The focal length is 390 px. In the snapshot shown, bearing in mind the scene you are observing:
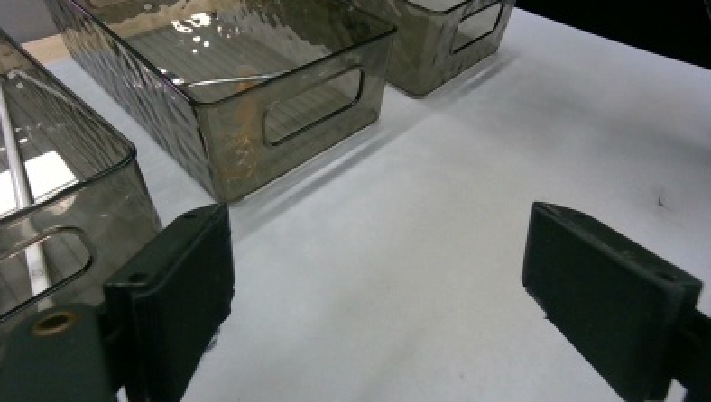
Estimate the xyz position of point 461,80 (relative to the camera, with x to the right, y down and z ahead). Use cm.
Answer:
(10.1, -11.6, 37.5)

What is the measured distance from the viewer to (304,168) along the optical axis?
0.902 feet

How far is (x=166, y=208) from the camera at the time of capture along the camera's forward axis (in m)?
0.241

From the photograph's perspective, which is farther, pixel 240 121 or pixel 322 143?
pixel 322 143

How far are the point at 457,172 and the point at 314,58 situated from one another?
16.2 cm

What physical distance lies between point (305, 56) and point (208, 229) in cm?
30.1

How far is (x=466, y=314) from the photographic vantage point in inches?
8.28

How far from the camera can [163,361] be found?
0.063 m

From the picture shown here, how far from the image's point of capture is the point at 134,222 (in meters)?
0.180

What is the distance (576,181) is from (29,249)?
1.148 feet

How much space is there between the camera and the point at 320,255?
0.228 metres

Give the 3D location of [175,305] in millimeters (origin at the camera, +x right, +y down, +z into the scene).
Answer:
(-31, 18, 67)

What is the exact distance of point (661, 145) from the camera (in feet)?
1.093

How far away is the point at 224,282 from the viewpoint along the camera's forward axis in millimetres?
90

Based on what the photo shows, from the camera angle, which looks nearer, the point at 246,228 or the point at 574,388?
the point at 574,388

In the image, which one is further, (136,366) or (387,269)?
(387,269)

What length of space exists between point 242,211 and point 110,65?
143 millimetres

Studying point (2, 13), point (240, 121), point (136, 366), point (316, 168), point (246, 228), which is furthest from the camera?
point (2, 13)

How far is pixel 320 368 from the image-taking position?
0.605 ft

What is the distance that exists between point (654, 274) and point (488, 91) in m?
0.333

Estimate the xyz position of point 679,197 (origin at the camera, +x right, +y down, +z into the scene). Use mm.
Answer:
(237, -3, 289)

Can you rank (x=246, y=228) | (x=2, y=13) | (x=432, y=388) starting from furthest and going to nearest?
1. (x=2, y=13)
2. (x=246, y=228)
3. (x=432, y=388)

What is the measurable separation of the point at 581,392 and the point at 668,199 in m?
0.181
